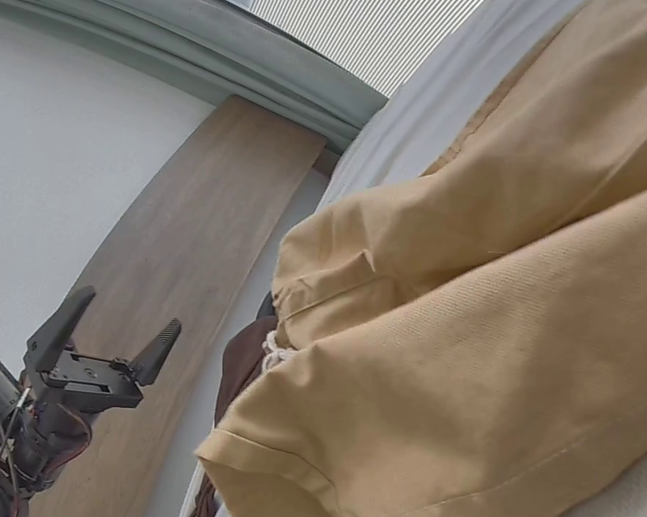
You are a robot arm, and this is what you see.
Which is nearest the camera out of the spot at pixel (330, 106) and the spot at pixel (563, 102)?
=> The spot at pixel (563, 102).
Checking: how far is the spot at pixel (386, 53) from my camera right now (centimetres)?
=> 122.5 centimetres.
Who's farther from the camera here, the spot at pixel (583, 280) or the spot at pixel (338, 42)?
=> The spot at pixel (338, 42).
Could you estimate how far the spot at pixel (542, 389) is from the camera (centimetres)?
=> 7.9 centimetres.
